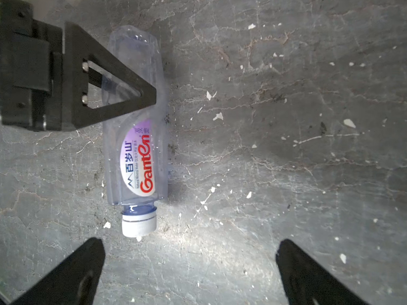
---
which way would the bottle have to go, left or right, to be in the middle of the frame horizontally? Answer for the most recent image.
right
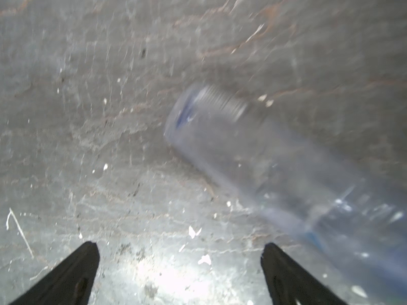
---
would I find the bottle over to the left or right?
right
